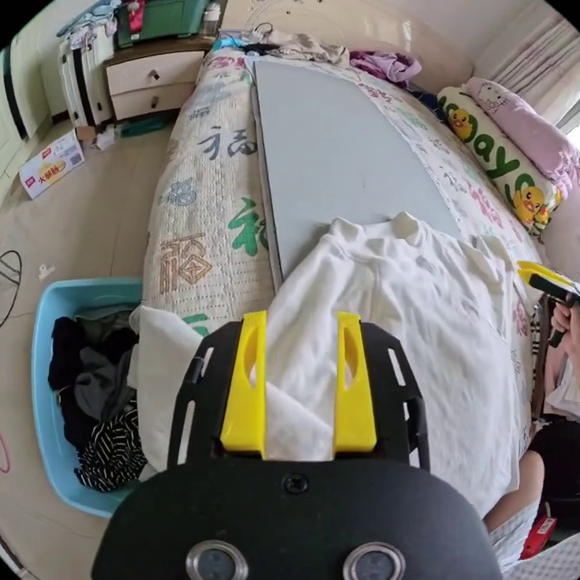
From the camera, how far is the spot at pixel [200, 211]? -> It's about 25.7 centimetres away.
Depth-wise, the spot at pixel [413, 314] or the spot at pixel [132, 293]: which comes first? -> The spot at pixel [413, 314] is the nearer one.
Is the spot at pixel [289, 168] less than 40 centimetres out from the lens? -> yes
Tell me if the spot at pixel [355, 332] is farther away than the spot at pixel [381, 183]. -> no
How far does the spot at pixel [476, 184] lie from the point of view of this shot? -> Maybe 56.1 centimetres.
Can you measure the spot at pixel [476, 184] to the spot at pixel [289, 168]? -> Roughly 73.3 centimetres.
